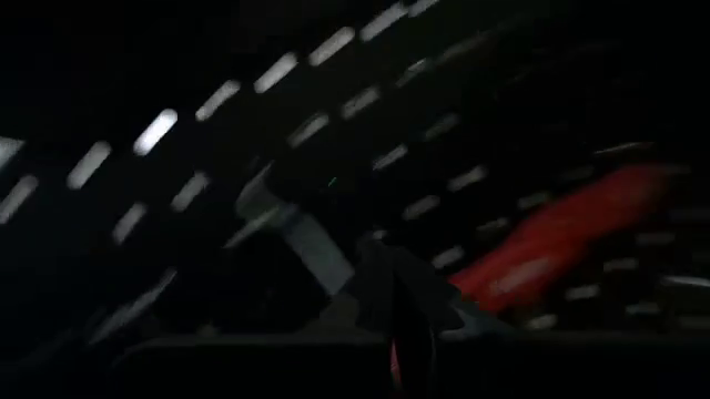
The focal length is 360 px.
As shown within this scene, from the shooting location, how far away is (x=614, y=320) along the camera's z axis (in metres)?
0.214

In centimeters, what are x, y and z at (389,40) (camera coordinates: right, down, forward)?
(1.7, -8.5, 18.7)

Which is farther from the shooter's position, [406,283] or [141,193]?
[141,193]

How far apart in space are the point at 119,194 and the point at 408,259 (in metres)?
0.139

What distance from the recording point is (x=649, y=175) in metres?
0.177

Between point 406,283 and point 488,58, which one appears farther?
point 488,58

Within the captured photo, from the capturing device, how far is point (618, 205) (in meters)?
0.170

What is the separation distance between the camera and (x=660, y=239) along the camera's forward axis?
22.1 centimetres

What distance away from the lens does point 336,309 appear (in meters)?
0.067

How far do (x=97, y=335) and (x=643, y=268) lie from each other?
0.300m

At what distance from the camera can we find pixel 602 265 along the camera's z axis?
0.697 ft

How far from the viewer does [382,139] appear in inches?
7.35

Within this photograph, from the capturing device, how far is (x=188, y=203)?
0.548 feet

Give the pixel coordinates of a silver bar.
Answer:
[300, 239]

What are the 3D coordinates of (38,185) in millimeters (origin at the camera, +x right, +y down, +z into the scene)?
(-138, -7, 153)

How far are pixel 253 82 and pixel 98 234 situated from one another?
99mm

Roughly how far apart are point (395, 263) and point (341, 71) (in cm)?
12.3

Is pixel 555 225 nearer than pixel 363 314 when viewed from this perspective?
No
